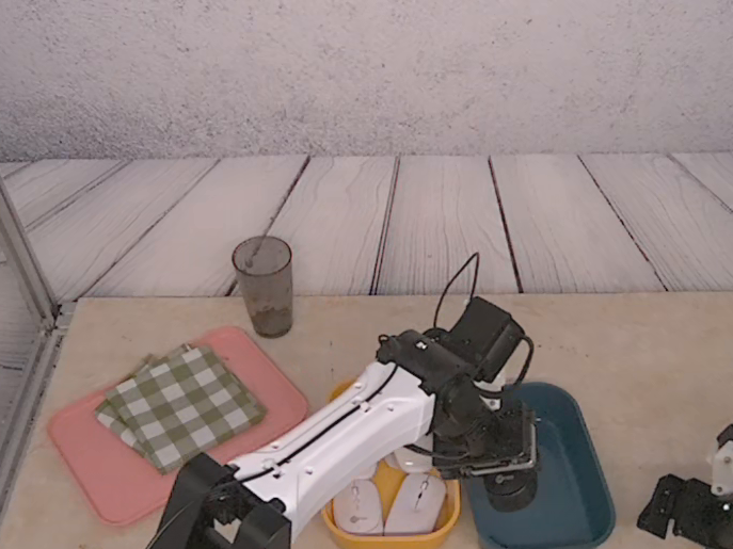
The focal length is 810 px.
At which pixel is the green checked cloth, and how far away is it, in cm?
(147, 412), 109.4 cm
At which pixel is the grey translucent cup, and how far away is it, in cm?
(265, 263), 118.0 cm
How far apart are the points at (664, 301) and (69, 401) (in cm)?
89.7
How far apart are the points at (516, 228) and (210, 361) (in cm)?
48.5
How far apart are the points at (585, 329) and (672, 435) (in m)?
0.216
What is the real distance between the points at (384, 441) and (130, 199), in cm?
68.0
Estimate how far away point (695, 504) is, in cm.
83.7
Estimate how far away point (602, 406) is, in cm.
112.6
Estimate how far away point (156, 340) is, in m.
1.204
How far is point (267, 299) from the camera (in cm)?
114.5
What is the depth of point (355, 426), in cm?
61.7
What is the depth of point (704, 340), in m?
1.202
